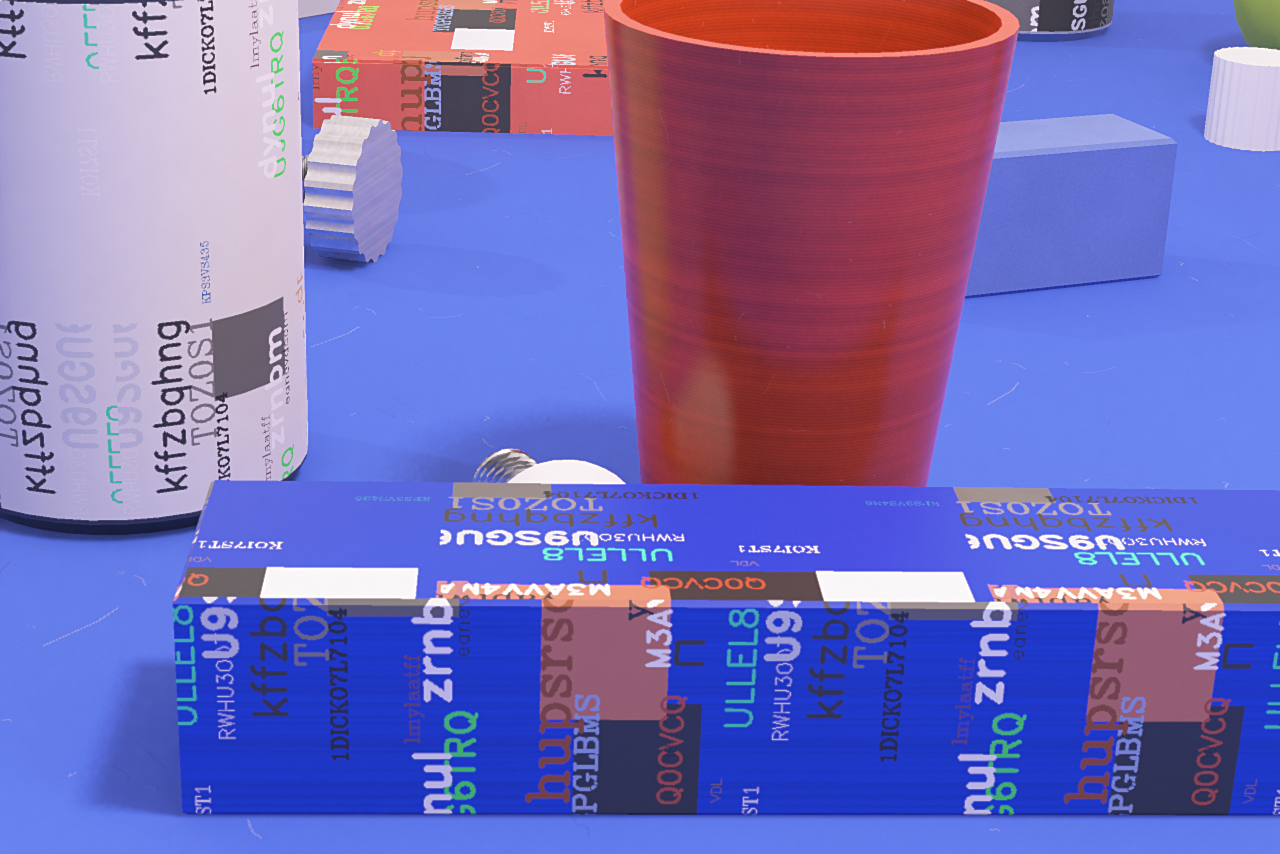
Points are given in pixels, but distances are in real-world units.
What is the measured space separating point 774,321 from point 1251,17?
49.9cm

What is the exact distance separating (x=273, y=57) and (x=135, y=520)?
0.306 ft

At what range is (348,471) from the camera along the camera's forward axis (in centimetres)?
48.1

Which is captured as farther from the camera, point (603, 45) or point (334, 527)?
point (603, 45)

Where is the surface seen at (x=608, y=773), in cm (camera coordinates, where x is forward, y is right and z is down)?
(35.3, -0.5, 5.3)

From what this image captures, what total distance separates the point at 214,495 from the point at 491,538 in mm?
48

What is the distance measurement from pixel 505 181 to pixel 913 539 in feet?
1.157

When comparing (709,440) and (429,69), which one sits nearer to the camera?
(709,440)

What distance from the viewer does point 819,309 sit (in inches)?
15.68

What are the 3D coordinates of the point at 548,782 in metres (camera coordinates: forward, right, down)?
(0.353, -0.014, 0.055)

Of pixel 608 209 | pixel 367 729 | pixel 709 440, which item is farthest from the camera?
pixel 608 209

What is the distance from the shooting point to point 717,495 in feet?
1.250

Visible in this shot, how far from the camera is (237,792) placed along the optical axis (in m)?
0.351

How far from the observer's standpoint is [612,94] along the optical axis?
16.17 inches

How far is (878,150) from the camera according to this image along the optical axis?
1.267 feet

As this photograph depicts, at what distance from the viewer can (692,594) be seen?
345 mm

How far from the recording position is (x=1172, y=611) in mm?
347
